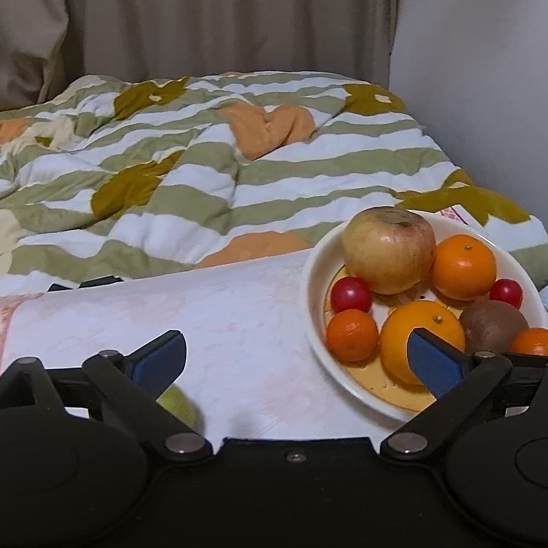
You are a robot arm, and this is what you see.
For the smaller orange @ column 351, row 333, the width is 3.5 cm.
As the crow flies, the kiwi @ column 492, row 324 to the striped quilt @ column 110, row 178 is 71.8 cm.
